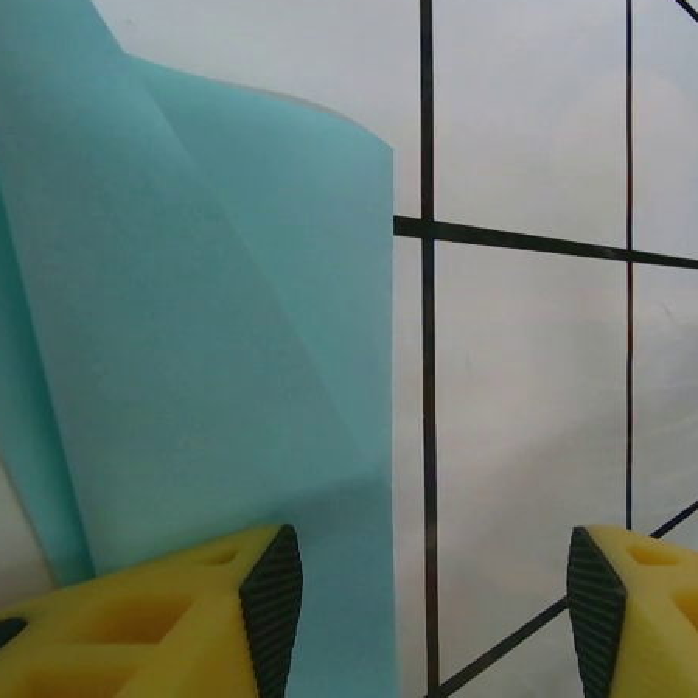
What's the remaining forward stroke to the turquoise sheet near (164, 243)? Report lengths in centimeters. 1.0 cm
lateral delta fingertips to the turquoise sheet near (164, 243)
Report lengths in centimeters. 3.7 cm to the left
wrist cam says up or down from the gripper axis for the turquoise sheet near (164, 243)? Up
